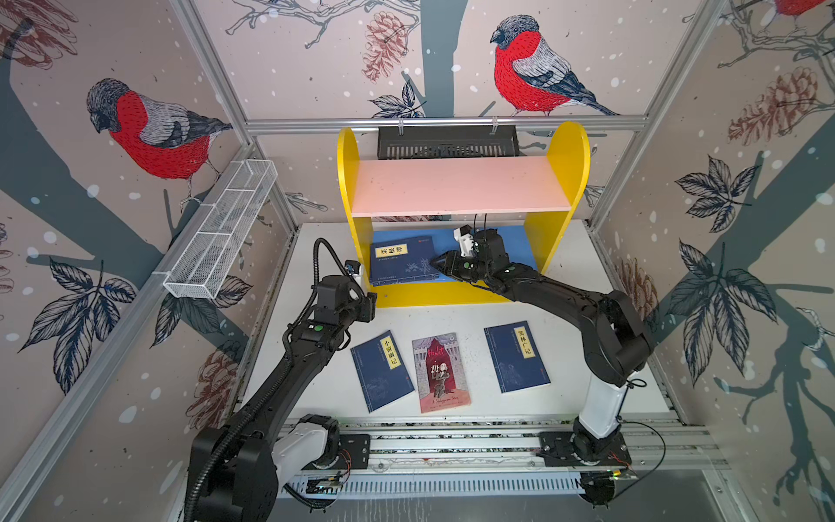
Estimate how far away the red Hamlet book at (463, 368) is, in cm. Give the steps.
Edges: (455, 332), (471, 405)
Real size: about 19.2 cm
Size in the image = sqrt((471 - 455)^2 + (405 - 332)^2) = 75 px
Focal length: about 320 px
Depth = focal length * real size / size in the image = 320 * 19.2 / 75 = 81.9 cm
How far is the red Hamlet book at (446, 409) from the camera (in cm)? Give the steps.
Edges: (420, 413), (471, 405)
Real size: about 13.3 cm
Size in the image = sqrt((471 - 420)^2 + (413 - 405)^2) = 52 px
Depth = focal length * real size / size in the image = 320 * 13.3 / 52 = 81.8 cm
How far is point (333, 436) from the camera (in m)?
0.654
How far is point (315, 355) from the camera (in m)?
0.546
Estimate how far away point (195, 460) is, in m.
0.394
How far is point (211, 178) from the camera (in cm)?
85.1
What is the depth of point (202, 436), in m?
0.403
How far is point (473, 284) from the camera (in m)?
0.807
